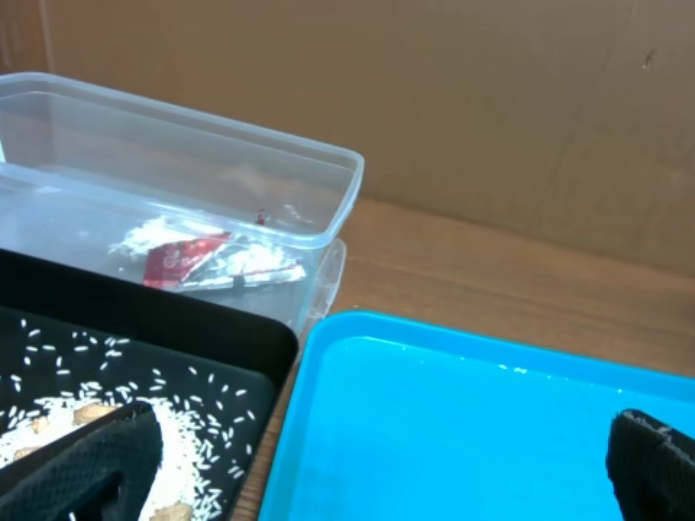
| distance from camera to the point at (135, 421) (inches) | 4 |
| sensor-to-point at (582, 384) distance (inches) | 15 |
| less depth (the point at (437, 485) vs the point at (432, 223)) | point at (437, 485) |
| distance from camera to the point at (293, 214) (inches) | 18 |
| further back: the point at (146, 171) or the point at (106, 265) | point at (146, 171) |
